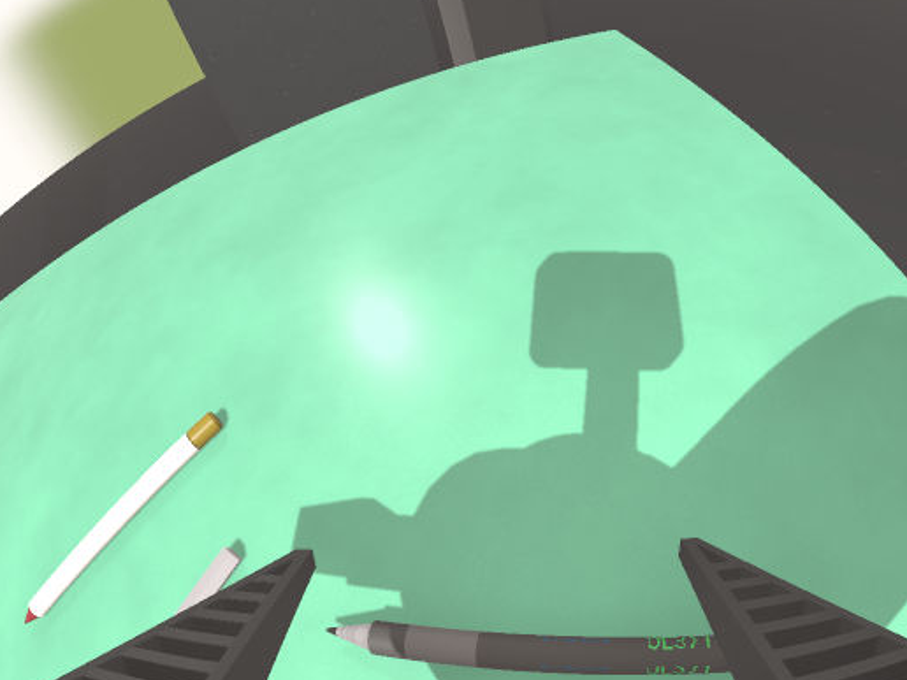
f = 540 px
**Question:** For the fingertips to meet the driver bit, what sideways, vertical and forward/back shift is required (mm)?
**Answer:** left 83, down 23, forward 20

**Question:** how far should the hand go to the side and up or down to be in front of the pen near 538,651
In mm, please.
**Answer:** right 9, down 21

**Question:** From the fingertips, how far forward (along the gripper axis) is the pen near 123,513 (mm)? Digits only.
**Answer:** 41

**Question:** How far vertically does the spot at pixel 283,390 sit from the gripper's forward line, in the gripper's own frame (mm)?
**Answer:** up 19

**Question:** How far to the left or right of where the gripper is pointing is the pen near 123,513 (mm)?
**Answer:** left 132

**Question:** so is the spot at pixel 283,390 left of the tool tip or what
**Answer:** Yes

